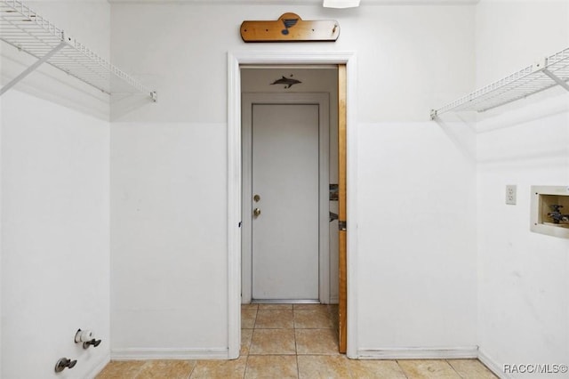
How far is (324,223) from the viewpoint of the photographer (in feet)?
9.47

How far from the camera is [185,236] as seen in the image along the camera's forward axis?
1.96 m

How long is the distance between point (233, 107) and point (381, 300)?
1604 mm

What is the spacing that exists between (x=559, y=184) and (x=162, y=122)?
221 cm

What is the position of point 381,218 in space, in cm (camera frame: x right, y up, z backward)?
(64, -19, -195)

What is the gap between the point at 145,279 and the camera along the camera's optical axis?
1952 mm

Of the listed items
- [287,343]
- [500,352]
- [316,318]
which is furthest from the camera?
[316,318]

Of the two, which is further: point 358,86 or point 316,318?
point 316,318

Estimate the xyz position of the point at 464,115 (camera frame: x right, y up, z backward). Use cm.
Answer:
(118, 49, -194)

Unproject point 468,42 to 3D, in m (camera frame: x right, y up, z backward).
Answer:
(1.21, 0.97, -1.95)

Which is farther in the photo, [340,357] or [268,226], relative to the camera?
[268,226]

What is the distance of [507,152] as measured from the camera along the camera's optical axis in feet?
5.59

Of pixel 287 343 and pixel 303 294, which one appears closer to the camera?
pixel 287 343

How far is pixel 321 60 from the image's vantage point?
1.93m

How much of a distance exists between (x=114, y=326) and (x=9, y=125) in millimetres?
1371

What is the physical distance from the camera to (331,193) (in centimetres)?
287

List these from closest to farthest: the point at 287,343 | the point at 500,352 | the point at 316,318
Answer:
the point at 500,352
the point at 287,343
the point at 316,318

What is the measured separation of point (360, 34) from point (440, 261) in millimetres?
1583

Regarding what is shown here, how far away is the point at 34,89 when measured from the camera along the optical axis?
134cm

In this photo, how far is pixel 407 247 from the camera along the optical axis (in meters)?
1.95

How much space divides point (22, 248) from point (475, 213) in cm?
250

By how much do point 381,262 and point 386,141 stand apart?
31.5 inches

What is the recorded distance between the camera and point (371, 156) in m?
1.95
